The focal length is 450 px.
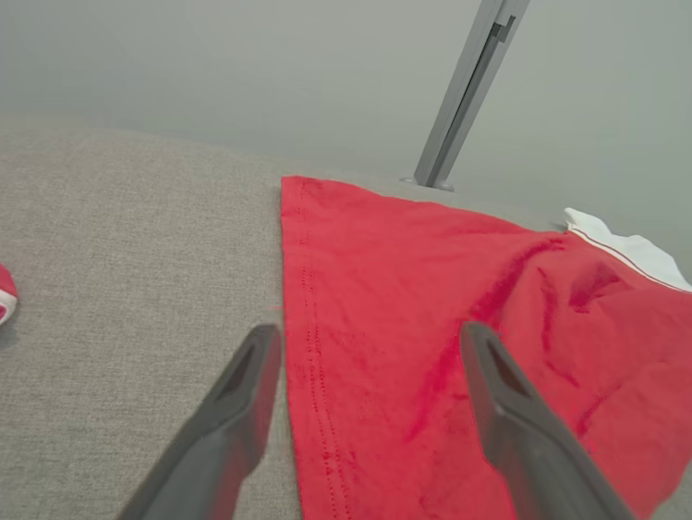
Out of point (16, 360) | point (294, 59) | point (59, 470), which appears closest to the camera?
point (59, 470)

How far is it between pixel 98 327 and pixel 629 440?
0.875 feet

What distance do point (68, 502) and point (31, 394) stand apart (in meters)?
0.05

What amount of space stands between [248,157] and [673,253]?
19.67 inches

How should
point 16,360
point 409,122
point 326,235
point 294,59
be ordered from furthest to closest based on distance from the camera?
point 409,122 → point 294,59 → point 326,235 → point 16,360

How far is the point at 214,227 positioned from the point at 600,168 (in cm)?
73.9

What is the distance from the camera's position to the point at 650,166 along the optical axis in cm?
78.8

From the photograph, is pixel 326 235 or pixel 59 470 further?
pixel 326 235

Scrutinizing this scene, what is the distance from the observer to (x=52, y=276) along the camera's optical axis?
23.0cm

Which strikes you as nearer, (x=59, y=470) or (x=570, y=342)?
(x=59, y=470)

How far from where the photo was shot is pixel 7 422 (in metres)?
0.17

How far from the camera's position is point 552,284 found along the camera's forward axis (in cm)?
29.2

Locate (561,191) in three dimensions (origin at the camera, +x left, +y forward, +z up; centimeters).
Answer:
(-39.2, 81.2, 12.4)

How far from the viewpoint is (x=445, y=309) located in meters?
0.28

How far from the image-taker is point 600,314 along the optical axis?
29.7 centimetres

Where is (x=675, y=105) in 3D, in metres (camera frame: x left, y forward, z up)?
(-0.546, 0.717, 0.256)

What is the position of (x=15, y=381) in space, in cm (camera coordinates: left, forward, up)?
(13.1, 18.6, -4.8)

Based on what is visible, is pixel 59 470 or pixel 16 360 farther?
pixel 16 360

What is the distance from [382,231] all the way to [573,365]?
154mm

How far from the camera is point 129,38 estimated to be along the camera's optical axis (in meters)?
0.56

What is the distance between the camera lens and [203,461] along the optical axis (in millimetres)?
71

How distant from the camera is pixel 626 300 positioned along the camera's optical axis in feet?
0.99

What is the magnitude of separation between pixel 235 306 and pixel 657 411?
0.24 meters
